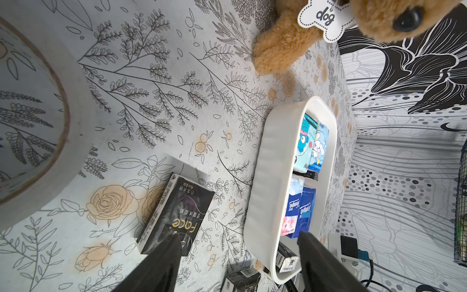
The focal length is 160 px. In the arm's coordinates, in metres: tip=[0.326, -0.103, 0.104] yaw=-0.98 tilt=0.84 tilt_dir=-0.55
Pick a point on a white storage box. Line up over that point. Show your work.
White storage box: pixel (279, 142)
Where the gripper would land: (178, 199)
Offset right in the picture: about 0.135 m
Offset up in the picture: about 0.036 m
Picture right, in the arm's axes = (cos(yaw), sin(yaw)) = (cos(-0.98), sin(-0.98)) = (0.557, -0.830)
Picture up, in the arm's axes = (-sin(yaw), cos(yaw)) = (0.830, 0.557)
Move = offset right * picture right + offset up * picture up = 0.135 * (0.557, -0.830) + 0.036 * (0.830, 0.557) = (0.105, -0.092) m
Target = tip + move = (0.326, -0.103) + (0.105, -0.092) = (0.431, -0.195) m
Distance to move = sqrt(0.105^2 + (-0.092)^2) = 0.140 m
Already lined up (within 0.02 m)? 0.140 >= 0.02, so no
